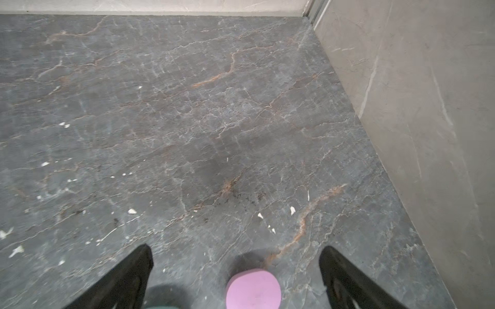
Prompt: Is the lilac charging case located at (253,289) still farther away than 0.094 m along the line the tool tip is pointing? Return JSON.
Response: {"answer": false}

Prompt: What would it take, sideways and vertically, for the arm to point at the lilac charging case located at (253,289)? I need it in m. Return JSON. Count left and up as positive.
Response: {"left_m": -0.019, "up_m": -0.111}

